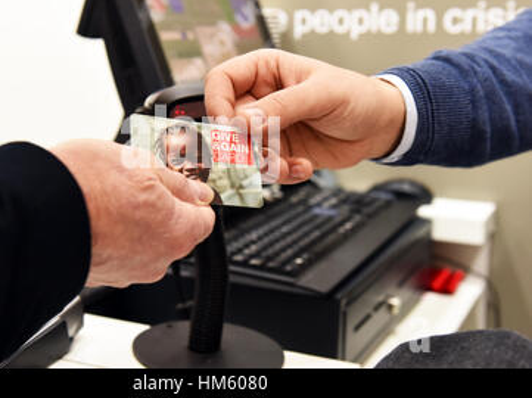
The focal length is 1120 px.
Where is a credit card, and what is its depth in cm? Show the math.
Pixel: (204, 155)
Endpoints: (130, 117), (261, 186)
Apparent size = √((261 − 130)² + (186 − 117)²) = 148 px
True size ≈ 9.8 cm
Depth = focal length × true size / apparent size = 1120 × 9.8 / 148 = 74.2 cm
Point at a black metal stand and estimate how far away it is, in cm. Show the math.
Pixel: (208, 325)
Endpoints: (201, 367), (220, 208)
Apparent size = √((220 − 201)² + (367 − 208)²) = 160 px
True size ≈ 13.3 cm
Depth = focal length × true size / apparent size = 1120 × 13.3 / 160 = 93.1 cm
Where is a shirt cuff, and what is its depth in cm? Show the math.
Pixel: (408, 120)
Endpoints: (397, 161), (401, 78)
Apparent size = √((401 − 397)² + (161 − 78)²) = 83 px
True size ≈ 6.7 cm
Depth = focal length × true size / apparent size = 1120 × 6.7 / 83 = 90.4 cm
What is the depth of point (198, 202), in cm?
74.4
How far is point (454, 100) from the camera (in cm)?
92.1
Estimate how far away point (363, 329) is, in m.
1.042
